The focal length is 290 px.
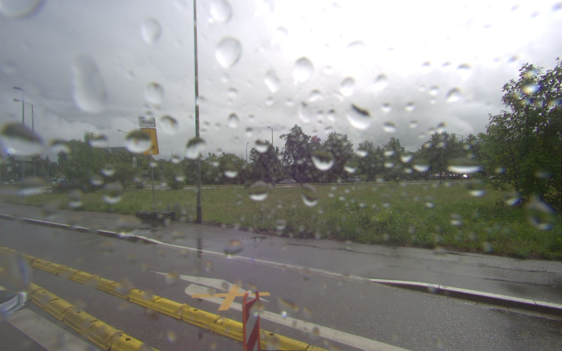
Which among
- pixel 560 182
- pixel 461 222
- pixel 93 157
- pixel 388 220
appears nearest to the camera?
pixel 388 220

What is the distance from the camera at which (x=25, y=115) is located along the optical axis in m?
21.6

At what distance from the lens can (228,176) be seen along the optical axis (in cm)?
7673

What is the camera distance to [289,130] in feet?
165

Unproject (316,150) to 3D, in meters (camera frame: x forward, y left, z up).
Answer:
(48.03, -5.91, 4.83)

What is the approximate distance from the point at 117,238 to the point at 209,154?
69.2m

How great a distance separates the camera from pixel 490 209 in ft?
34.8

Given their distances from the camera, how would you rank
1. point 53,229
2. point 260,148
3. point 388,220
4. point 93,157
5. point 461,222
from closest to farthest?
1. point 388,220
2. point 461,222
3. point 53,229
4. point 93,157
5. point 260,148

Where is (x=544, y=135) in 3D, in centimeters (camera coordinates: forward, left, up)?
(1115, -1023, 169)

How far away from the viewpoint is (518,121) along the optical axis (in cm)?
1065

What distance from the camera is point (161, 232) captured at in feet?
26.3

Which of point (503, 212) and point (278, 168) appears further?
point (278, 168)

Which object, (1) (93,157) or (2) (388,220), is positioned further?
(1) (93,157)

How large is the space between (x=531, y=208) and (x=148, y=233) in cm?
1318

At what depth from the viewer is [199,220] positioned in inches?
374

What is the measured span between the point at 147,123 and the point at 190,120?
4.67 feet

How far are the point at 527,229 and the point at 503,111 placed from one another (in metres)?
6.18

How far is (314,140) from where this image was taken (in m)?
49.4

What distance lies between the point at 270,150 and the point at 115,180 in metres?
43.4

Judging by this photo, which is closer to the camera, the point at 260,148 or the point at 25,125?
the point at 25,125

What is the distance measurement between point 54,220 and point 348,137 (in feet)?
244

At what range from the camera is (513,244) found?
5622 millimetres

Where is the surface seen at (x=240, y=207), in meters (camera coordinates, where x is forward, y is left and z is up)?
(13.46, 1.92, -1.21)
